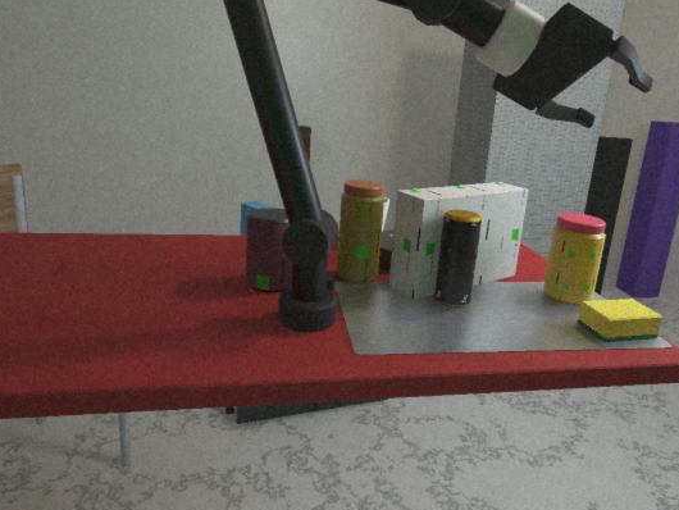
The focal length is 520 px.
Who's closer to the camera, the surface at 203,86 or the jar @ 360,231? The jar @ 360,231 is nearer the lens.
The surface at 537,87 — depth, in centimetres? I'd estimate 53.9 cm.
Which of the surface at 300,230 or the can @ 458,258 is the shorter distance from the camera? I'd say the surface at 300,230.
